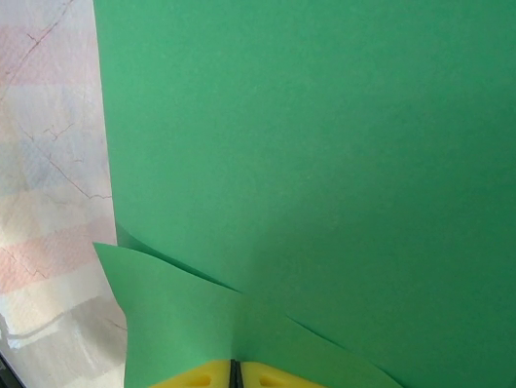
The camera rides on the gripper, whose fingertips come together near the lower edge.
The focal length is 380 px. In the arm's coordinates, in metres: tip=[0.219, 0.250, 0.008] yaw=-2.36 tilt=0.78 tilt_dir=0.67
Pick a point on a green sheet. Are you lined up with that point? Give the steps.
Green sheet: pixel (335, 161)
Where the gripper would land if lowered vertically: (242, 376)
Error right in the image: about 0.020 m
Error up in the image: about 0.056 m
Image right, in the arm's axes = (cos(yaw), sin(yaw)) = (cos(-2.36), sin(-2.36)) = (-0.710, -0.704)
Image up, in the arm's axes = (-sin(yaw), cos(yaw)) = (0.704, -0.710)
Move = error right * image right + error up * image up = 0.020 * (-0.710, -0.704) + 0.056 * (0.704, -0.710) = (0.025, -0.054) m
Goal = tip + move = (0.219, 0.250) + (0.025, -0.054) = (0.244, 0.196) m
Length of the move = sqrt(0.025^2 + (-0.054)^2) = 0.060 m
Lined up (within 0.02 m)? 0.060 >= 0.02, so no
